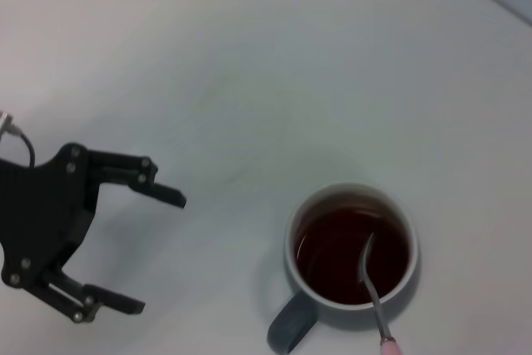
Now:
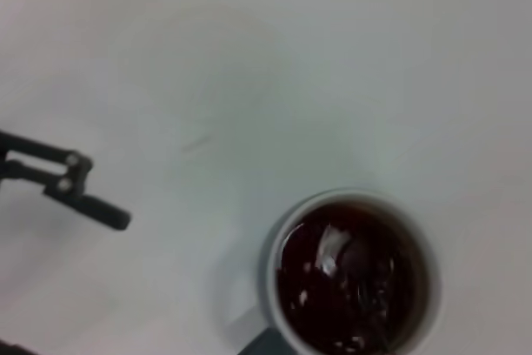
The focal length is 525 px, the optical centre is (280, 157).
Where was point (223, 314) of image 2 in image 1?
[265, 302]
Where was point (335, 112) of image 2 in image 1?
[334, 140]
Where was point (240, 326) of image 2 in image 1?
[279, 310]
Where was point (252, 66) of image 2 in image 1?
[267, 117]
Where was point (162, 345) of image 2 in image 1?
[221, 332]
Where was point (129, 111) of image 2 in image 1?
[180, 162]
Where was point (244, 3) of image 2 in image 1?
[256, 73]
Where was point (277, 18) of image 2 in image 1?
[282, 80]
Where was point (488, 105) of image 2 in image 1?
[452, 118]
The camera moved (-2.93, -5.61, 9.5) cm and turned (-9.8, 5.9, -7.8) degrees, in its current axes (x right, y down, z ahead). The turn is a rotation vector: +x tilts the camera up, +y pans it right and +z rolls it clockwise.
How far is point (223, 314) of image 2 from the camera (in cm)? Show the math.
Same point in image 1: (265, 302)
Lens distortion: small
Without the rotation = (265, 302) rotated by (9.8, -5.9, 7.8) degrees = (199, 203)
Parallax in y = 203 - 314 = -111 px
Pixels from centre = 203 - 157 = 46 px
Depth = (focal length * move down - pixels from centre * move ahead) / parallax = (525 * (-5.61) - 46 * 9.5) / (-111) = (-2945.25 - 437) / (-111) = -3382.25 / (-111) = 30.5 cm
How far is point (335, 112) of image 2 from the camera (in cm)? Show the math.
Same point in image 1: (334, 140)
Lens distortion: small
Without the rotation = (334, 140) rotated by (9.8, -5.9, 7.8) degrees = (288, 53)
Parallax in y = 53 - 112 = -59 px
Pixels from centre = 53 - 157 = -104 px
Depth = (focal length * move down - pixels from centre * move ahead) / parallax = (525 * (-5.61) - (-104) * 9.5) / (-59) = (-2945.25 - (-988)) / (-59) = -1957.25 / (-59) = 33.2 cm
